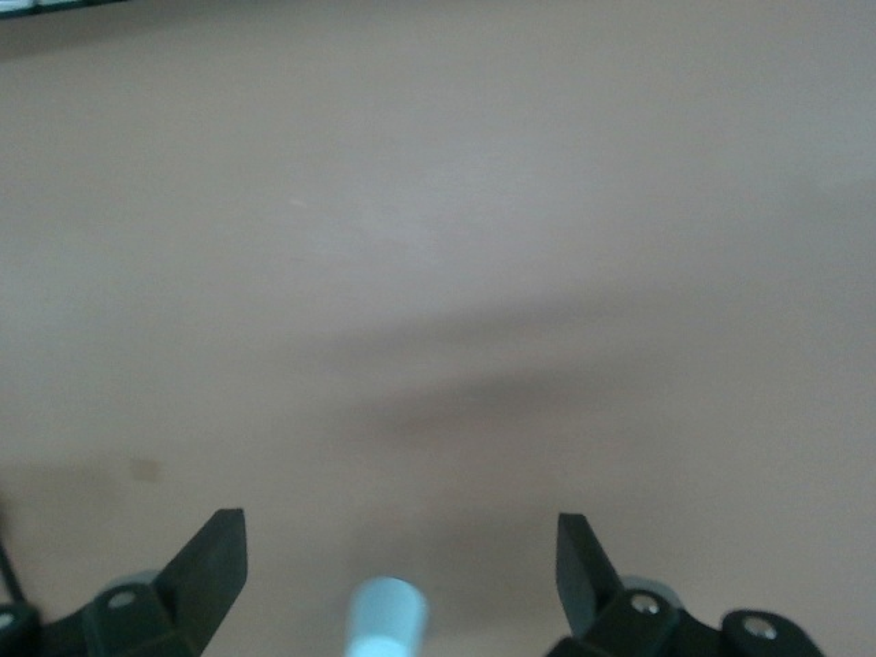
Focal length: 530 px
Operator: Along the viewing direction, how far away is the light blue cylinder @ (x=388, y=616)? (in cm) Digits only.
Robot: 52
